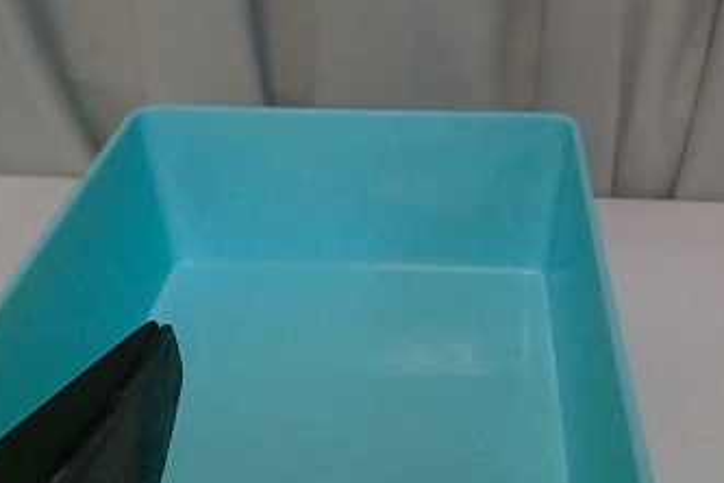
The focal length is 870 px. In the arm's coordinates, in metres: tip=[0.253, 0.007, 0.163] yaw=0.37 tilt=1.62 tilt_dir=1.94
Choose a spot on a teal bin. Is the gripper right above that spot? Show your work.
Teal bin: at (375, 375)
Spot straight below the gripper: below the picture
Offset right in the picture ≈ -0.034 m
Offset up in the picture ≈ 0.258 m
Picture right, in the arm's axes = (cos(yaw), sin(yaw)) = (cos(0.37), sin(0.37)) = (0.932, 0.362)
Picture up, in the arm's axes = (-sin(yaw), cos(yaw)) = (-0.362, 0.932)
Move = offset right · picture right + offset up · picture up = -0.034 · (0.932, 0.362) + 0.258 · (-0.362, 0.932) = (-0.125, 0.228) m
Target = tip + move = (0.253, 0.007) + (-0.125, 0.228) = (0.128, 0.235) m
Distance to move = √((-0.125)² + 0.228²) = 0.260 m
Lined up (within 0.02 m)? 0.260 ≥ 0.02, so no
